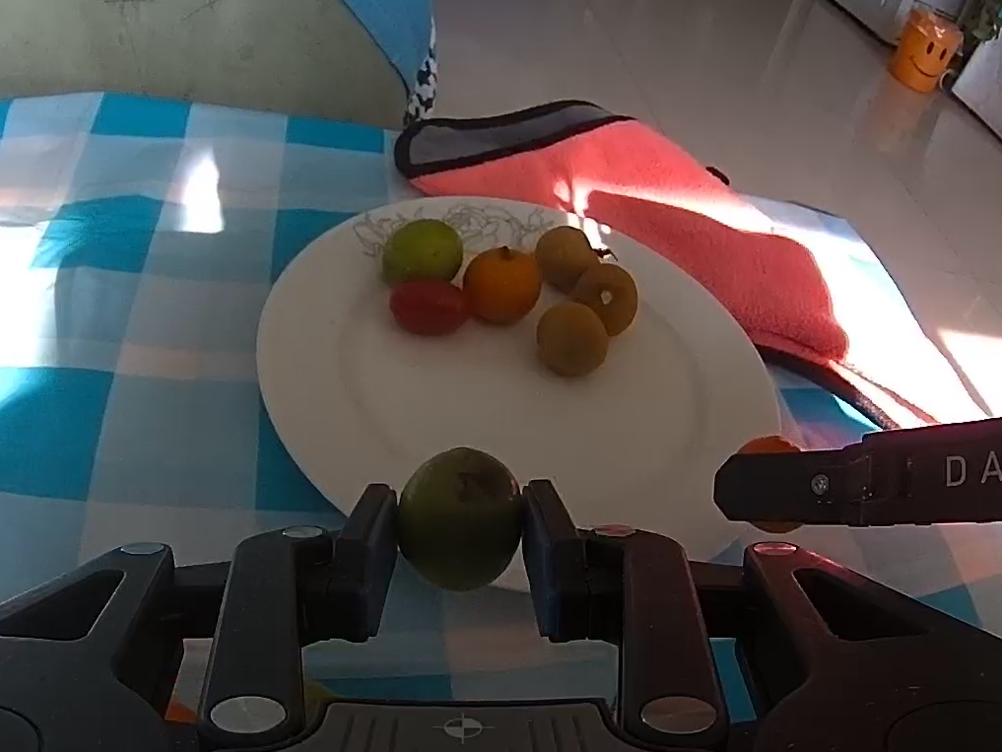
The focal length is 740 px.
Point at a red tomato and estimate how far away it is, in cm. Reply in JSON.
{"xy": [429, 306], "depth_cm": 28.0}
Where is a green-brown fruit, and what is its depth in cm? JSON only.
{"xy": [461, 513], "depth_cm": 13.2}
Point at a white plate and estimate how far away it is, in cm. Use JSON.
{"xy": [365, 390], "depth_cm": 25.9}
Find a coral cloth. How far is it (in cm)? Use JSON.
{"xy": [661, 225], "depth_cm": 35.5}
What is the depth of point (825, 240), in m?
0.425
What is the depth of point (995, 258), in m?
1.279
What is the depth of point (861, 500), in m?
0.133
